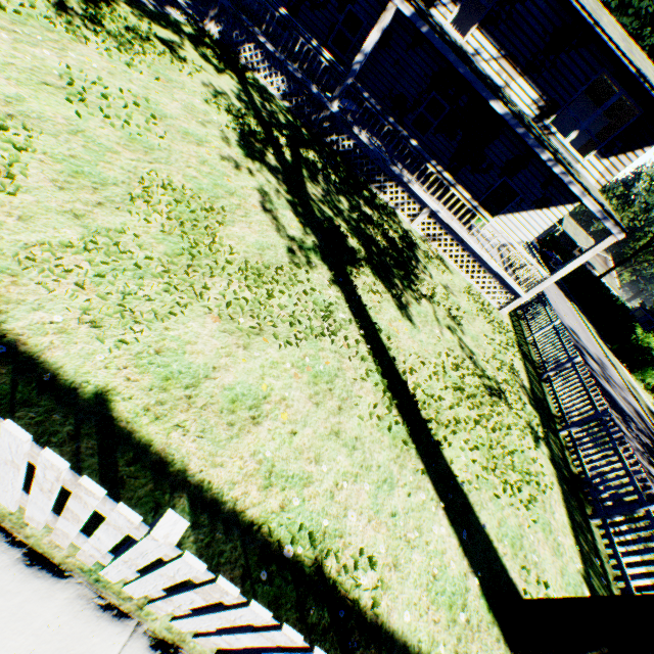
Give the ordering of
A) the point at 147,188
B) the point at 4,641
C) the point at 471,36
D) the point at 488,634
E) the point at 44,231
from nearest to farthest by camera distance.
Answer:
the point at 4,641 < the point at 44,231 < the point at 488,634 < the point at 147,188 < the point at 471,36

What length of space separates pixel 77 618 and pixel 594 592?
7558 mm

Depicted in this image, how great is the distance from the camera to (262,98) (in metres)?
10.7

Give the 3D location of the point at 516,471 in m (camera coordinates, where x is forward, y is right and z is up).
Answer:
(6.26, 3.63, -2.77)

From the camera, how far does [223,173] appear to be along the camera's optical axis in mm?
6332

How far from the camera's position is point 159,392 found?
314 cm

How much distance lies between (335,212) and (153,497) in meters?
7.70

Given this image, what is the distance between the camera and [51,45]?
5.40 metres

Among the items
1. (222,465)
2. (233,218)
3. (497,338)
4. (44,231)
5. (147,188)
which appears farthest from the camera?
(497,338)

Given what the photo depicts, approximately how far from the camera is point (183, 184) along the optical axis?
5.25m

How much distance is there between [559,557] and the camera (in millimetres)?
5547

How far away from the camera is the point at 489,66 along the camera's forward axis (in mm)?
13352

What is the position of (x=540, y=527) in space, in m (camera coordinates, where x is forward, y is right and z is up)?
(5.72, 3.73, -3.51)

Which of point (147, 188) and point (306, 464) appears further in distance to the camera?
point (147, 188)

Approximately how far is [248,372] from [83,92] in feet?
17.4

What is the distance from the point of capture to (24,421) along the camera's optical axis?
7.93 ft

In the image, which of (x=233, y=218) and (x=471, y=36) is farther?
(x=471, y=36)

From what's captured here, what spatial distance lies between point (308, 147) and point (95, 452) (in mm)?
10583

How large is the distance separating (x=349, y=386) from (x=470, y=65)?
1061 cm

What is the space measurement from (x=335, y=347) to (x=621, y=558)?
6937mm

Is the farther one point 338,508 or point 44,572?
point 338,508

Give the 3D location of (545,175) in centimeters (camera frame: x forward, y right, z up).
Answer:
(1451, 968, 673)

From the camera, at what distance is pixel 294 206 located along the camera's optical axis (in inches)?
290
